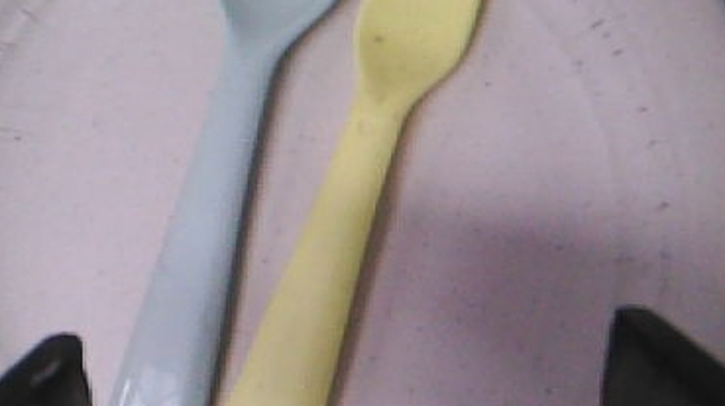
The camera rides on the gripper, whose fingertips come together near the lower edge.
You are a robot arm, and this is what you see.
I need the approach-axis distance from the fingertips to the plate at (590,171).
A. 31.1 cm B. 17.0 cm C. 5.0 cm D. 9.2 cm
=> D
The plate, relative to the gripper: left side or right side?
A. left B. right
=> B
